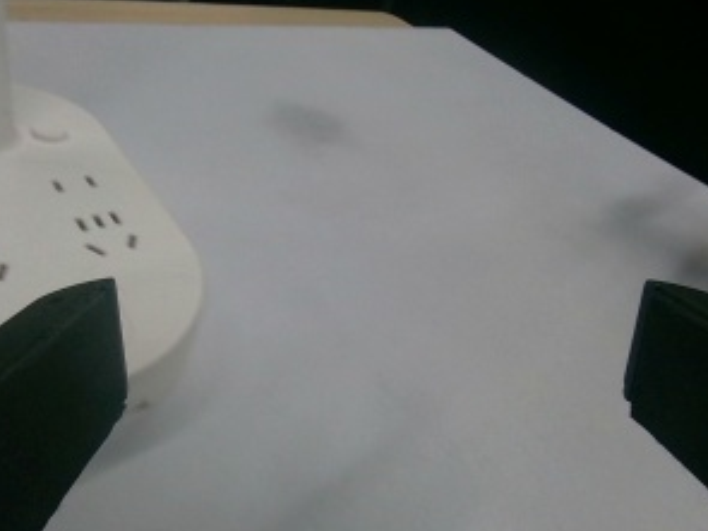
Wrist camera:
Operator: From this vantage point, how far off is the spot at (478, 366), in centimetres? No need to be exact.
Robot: The camera is separated from the spot at (478, 366) by 26 centimetres.
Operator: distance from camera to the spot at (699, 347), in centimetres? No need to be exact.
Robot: The spot at (699, 347) has a depth from the camera of 8 centimetres.
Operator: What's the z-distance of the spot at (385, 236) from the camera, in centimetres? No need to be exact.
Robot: Looking through the camera, the spot at (385, 236) is about 31 centimetres away.
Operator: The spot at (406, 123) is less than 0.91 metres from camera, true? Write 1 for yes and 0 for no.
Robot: 1
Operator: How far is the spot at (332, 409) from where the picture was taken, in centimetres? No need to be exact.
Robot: The estimated depth of the spot at (332, 409) from the camera is 21 centimetres.
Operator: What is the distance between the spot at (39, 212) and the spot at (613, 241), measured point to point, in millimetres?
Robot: The real-world distance between the spot at (39, 212) and the spot at (613, 241) is approximately 375 millimetres.
